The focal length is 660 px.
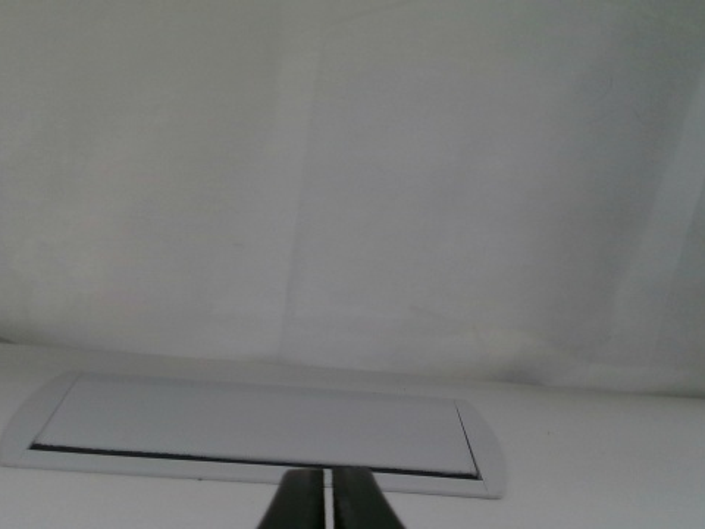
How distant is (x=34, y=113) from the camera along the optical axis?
49.1 cm

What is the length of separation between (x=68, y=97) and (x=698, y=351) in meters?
0.552

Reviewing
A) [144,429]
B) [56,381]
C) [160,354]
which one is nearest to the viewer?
[144,429]

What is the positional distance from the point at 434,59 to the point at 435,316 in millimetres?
208

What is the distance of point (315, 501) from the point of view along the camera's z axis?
79mm

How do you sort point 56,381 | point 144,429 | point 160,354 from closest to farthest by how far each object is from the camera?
point 144,429
point 56,381
point 160,354

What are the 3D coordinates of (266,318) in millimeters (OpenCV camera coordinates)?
(-72, 45, 557)

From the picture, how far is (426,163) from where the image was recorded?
0.505 metres

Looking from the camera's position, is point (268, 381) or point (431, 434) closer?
point (431, 434)

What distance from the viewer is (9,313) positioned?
0.559 m

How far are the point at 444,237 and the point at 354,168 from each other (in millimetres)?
92

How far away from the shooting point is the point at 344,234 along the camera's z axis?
0.527 m

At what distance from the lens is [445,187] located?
513 mm

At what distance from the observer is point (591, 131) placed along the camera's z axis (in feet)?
1.634

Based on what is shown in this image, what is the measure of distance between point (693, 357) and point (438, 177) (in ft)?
0.935

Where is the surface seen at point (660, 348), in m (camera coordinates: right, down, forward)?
(0.267, 0.073, 0.578)

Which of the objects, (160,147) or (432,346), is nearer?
(160,147)

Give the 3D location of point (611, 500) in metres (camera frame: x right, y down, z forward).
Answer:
(0.171, 0.156, 0.440)

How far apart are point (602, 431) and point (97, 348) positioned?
1.372 ft

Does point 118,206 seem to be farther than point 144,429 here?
Yes

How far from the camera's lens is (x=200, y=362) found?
56.0 centimetres

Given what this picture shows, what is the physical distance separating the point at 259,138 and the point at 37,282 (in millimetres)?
224

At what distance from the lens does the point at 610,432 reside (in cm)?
51.7
